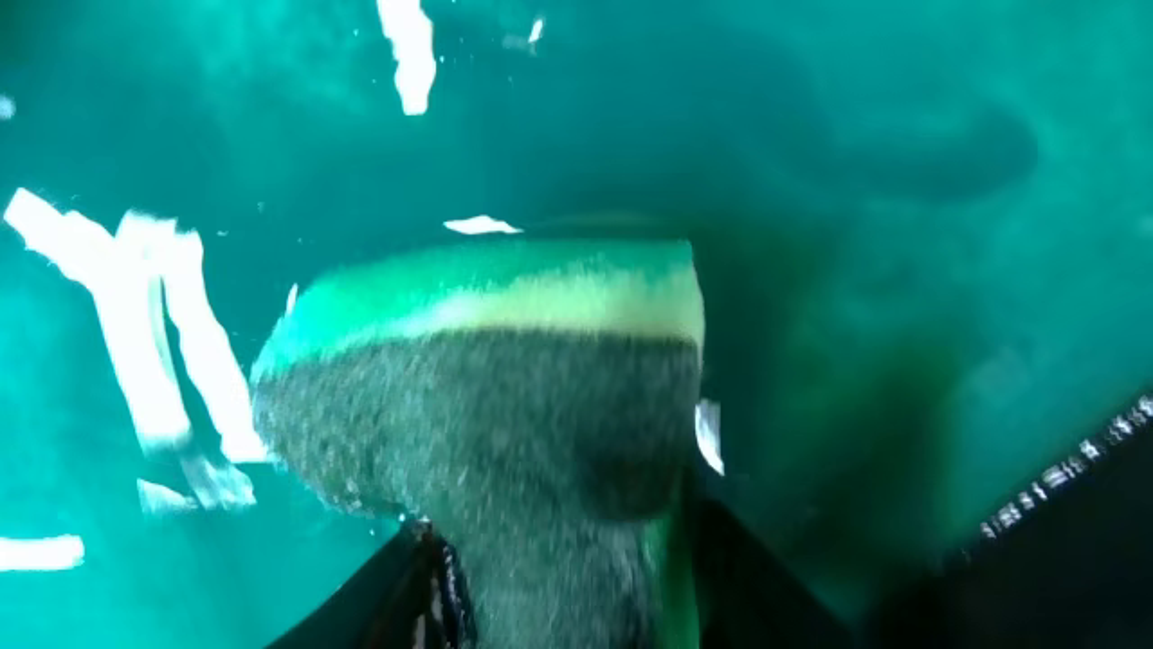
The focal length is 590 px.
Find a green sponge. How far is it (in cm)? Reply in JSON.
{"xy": [478, 370], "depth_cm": 6.8}
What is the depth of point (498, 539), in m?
0.076
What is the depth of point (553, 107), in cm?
8.4
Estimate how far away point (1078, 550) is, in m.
0.105
